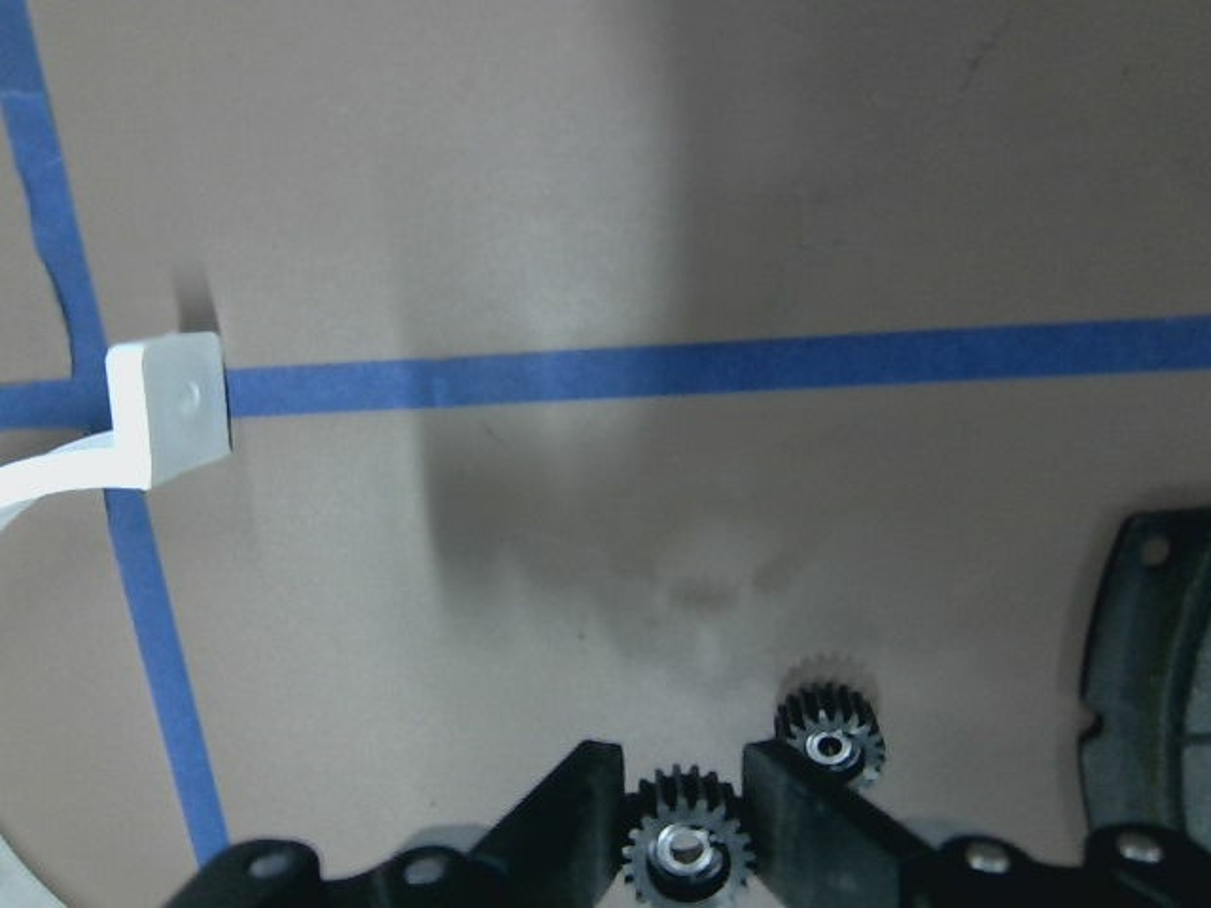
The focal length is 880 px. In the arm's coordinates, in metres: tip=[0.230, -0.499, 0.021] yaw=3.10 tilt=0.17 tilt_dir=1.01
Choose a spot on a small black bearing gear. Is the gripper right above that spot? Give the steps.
Small black bearing gear: pixel (691, 854)
Where the gripper would land: (678, 772)
Gap right in the picture ≈ 0.002 m
Gap up in the picture ≈ -0.002 m
Picture right, in the arm's axes = (cos(yaw), sin(yaw)) = (cos(3.10), sin(3.10)) = (-0.999, 0.042)
Picture up, in the arm's axes = (-sin(yaw), cos(yaw)) = (-0.042, -0.999)
Move = gap right × picture right + gap up × picture up = 0.002 × (-0.999, 0.042) + (-0.002) × (-0.042, -0.999) = (-0.002, 0.002) m
Goal = tip + move = (0.230, -0.499) + (-0.002, 0.002) = (0.228, -0.497) m
Length of the move = √((-0.002)² + 0.002²) = 0.003 m
Lined up (within 0.02 m)? 0.003 < 0.02, so yes
